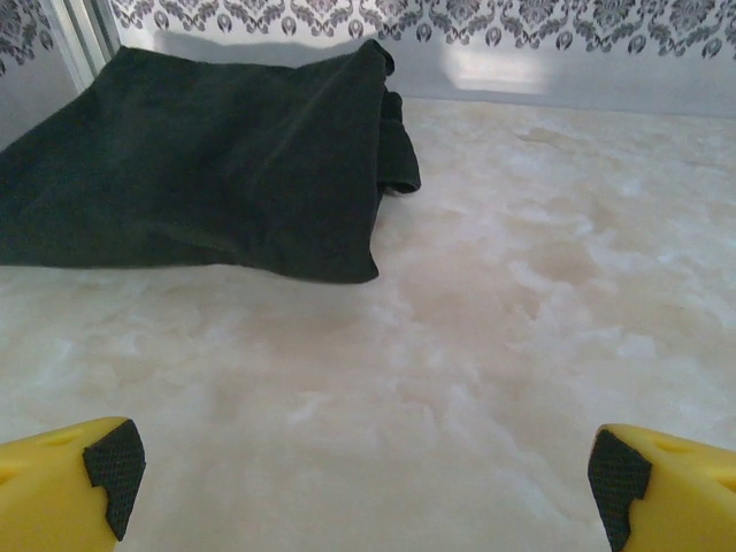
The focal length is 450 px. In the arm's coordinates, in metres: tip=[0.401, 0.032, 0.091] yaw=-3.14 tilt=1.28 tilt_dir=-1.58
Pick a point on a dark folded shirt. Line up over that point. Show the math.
Dark folded shirt: at (196, 161)
Where the gripper would land: below the picture
Gap right in the picture ≈ -0.090 m
Gap up in the picture ≈ 0.174 m
Picture right, in the arm's axes = (cos(yaw), sin(yaw)) = (cos(-3.14), sin(-3.14)) = (-1.000, -0.002)
Picture up, in the arm's axes = (-sin(yaw), cos(yaw)) = (0.002, -1.000)
Move = gap right × picture right + gap up × picture up = -0.090 × (-1.000, -0.002) + 0.174 × (0.002, -1.000) = (0.090, -0.174) m
New position = tip + move = (0.401, 0.032) + (0.090, -0.174) = (0.491, -0.142) m
Distance to move = √(0.090² + (-0.174)²) = 0.196 m
Lined up already (within 0.02 m)? 0.196 ≥ 0.02, so no
